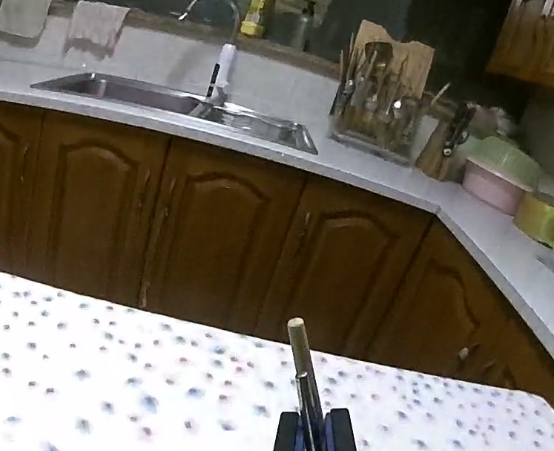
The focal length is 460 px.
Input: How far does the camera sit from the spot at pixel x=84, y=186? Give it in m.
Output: 1.13 m.
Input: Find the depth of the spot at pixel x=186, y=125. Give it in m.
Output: 1.07 m.
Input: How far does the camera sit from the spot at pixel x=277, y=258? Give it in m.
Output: 1.23 m.
